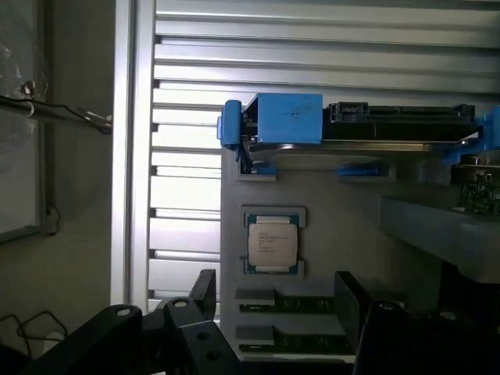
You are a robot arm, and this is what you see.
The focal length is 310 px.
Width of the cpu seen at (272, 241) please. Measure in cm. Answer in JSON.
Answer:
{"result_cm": 4.3}
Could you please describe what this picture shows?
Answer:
A view from above a robot's black gripper shows a grey fixture holding a processor chip, green circuit boards and a part with blue ends, set on a ridged metal surface.
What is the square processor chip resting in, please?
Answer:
A grey holder
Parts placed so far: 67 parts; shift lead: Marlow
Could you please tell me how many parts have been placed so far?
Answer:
So far, 67 parts have been placed.
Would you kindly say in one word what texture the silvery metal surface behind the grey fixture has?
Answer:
Ridged
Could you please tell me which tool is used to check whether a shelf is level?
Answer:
A spirit level
